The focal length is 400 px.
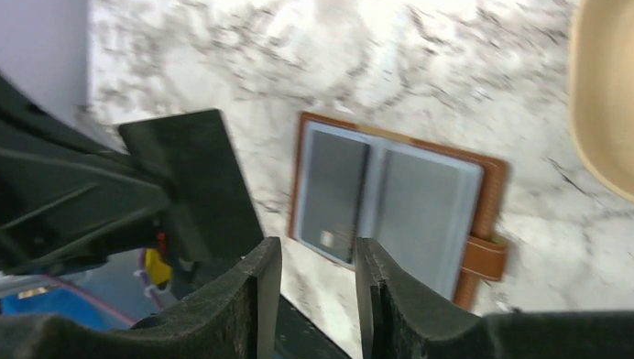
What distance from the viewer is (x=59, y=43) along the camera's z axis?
1.997ft

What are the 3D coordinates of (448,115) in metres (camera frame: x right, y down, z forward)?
(0.075, -0.036, 0.225)

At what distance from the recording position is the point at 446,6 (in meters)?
0.219

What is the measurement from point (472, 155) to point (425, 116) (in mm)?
37

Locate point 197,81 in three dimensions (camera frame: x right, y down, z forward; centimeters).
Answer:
(-11.9, -9.8, 40.6)

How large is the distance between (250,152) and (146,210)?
0.164m

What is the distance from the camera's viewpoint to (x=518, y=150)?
7.88 inches

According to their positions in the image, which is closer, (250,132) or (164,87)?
(250,132)

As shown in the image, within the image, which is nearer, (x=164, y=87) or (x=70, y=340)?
(x=70, y=340)

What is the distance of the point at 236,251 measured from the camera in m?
0.214

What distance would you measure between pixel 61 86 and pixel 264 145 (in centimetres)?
47.0

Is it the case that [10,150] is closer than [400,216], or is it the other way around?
[10,150]

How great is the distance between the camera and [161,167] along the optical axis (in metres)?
0.198

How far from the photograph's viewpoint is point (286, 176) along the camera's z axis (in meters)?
0.330

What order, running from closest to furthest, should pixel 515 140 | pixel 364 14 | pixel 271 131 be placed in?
pixel 515 140
pixel 364 14
pixel 271 131

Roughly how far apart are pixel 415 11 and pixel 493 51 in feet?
0.178

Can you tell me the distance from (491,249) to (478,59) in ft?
0.332

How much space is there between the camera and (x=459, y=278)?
0.722 ft

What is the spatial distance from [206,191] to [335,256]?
0.119m

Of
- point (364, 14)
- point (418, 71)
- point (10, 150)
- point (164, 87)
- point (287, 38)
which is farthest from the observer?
point (164, 87)

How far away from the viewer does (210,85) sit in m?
0.391

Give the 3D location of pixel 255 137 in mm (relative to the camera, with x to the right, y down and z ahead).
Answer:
(-54, -36, 352)

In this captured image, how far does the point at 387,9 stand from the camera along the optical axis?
245mm
